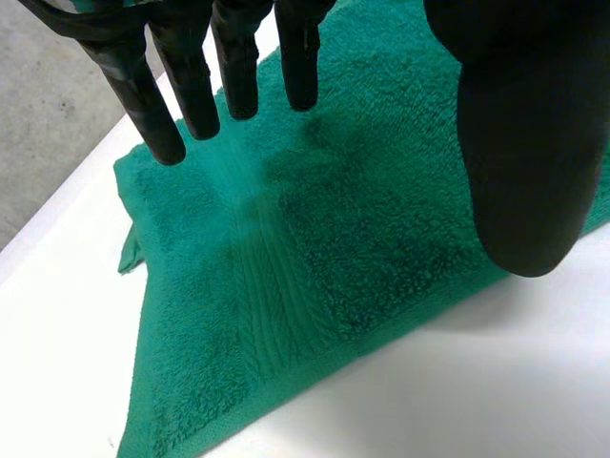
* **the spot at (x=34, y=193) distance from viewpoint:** 58.9 centimeters
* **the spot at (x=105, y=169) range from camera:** 49.5 centimeters
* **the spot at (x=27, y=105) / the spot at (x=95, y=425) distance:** 60.5 centimeters
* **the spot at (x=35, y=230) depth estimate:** 50.1 centimeters
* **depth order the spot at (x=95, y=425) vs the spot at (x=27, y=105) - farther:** The spot at (x=27, y=105)
